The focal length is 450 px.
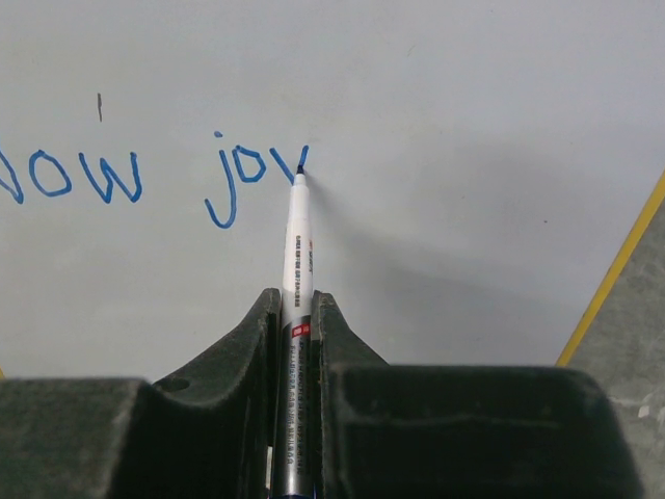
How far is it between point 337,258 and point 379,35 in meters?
0.102

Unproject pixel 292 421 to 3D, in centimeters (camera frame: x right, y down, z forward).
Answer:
(-0.9, 4.0, 10.3)

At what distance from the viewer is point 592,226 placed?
218mm

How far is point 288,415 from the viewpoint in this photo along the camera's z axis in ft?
0.344

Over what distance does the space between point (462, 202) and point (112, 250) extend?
0.166 metres

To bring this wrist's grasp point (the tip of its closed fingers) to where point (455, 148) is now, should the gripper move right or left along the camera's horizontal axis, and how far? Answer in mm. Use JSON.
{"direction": "right", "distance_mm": 62}

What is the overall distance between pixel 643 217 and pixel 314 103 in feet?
0.543

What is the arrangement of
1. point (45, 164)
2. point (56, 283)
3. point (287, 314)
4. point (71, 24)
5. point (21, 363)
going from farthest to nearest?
point (21, 363) → point (56, 283) → point (45, 164) → point (71, 24) → point (287, 314)

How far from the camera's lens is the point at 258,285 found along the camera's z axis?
23.0 cm

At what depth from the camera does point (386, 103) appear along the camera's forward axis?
176 mm

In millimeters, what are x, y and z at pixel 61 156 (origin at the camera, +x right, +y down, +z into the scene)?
(-113, -39, 183)

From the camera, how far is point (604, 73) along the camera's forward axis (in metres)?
0.174

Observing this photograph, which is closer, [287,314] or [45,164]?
[287,314]

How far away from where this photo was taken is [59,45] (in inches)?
6.21

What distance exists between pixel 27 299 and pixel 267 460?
19.3 centimetres

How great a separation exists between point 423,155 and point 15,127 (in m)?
0.166

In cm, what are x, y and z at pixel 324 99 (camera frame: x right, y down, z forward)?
(-0.3, -5.8, 17.4)

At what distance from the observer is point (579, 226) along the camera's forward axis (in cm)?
21.7

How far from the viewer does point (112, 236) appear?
20.8 centimetres

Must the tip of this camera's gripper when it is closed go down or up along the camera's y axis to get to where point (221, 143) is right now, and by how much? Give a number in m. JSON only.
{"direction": "up", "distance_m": 0.061}

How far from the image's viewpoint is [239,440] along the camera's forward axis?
0.069 metres

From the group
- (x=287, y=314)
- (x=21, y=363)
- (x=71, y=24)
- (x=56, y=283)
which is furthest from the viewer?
(x=21, y=363)

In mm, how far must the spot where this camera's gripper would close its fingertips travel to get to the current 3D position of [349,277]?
82

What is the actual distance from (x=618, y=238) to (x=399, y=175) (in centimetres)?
11.8

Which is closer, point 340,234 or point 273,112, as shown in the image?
point 273,112

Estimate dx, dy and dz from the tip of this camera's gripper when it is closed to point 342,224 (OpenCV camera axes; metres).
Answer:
(0.015, -0.030, 0.060)
